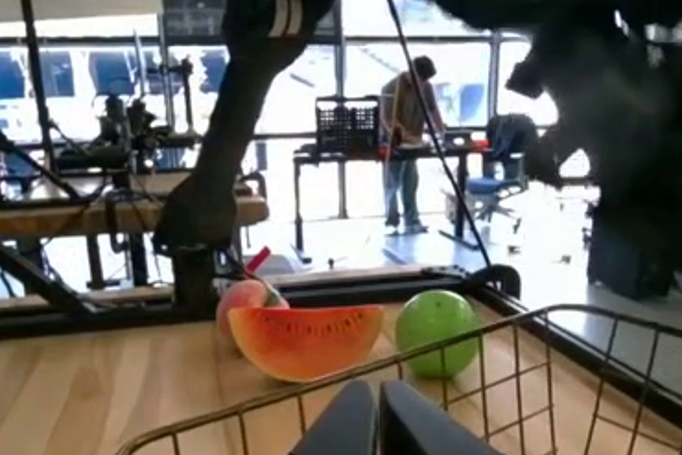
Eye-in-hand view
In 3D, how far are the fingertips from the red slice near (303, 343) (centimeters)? 44.6
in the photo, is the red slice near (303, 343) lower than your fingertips no
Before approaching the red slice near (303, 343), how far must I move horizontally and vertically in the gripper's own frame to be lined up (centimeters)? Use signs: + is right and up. [-3.7, -16.3]
